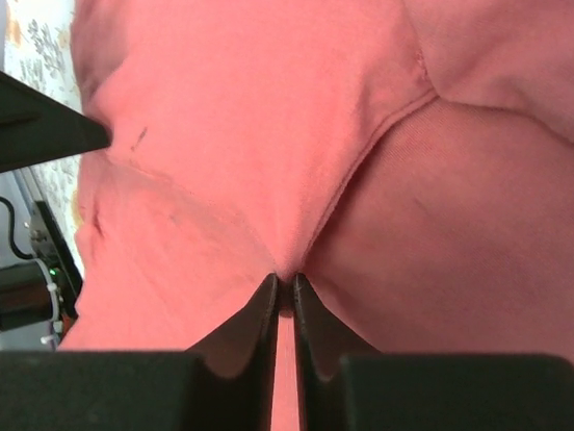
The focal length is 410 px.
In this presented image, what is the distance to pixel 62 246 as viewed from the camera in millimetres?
415

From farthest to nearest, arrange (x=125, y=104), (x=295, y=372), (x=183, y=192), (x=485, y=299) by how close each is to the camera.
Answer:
(x=125, y=104)
(x=183, y=192)
(x=485, y=299)
(x=295, y=372)

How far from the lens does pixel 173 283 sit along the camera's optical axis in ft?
0.83

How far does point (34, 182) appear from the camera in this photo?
45.7 cm

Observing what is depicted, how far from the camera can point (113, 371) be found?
3.3 cm

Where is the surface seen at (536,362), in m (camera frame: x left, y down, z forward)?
(-0.021, 0.013, 0.034)

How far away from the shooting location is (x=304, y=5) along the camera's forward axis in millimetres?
143

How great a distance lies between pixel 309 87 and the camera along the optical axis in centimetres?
14.4

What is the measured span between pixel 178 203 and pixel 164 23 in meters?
0.09

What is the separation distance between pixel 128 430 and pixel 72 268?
425 millimetres

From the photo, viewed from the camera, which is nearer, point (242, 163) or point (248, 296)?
point (242, 163)

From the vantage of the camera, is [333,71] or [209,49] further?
[209,49]

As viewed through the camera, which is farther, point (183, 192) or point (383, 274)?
point (183, 192)

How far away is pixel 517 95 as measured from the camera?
10.2cm

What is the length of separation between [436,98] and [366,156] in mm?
30

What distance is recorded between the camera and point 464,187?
12.1 cm

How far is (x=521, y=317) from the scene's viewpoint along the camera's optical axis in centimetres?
11.3

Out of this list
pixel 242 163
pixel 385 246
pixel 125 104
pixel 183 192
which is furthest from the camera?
pixel 125 104

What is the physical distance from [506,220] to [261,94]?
9.8cm

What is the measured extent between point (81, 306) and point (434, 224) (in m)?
0.35

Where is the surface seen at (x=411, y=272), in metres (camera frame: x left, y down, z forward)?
(-0.042, 0.019, 0.136)

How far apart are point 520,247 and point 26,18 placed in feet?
1.55

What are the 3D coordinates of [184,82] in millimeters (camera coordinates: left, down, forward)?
(48, -62, 194)
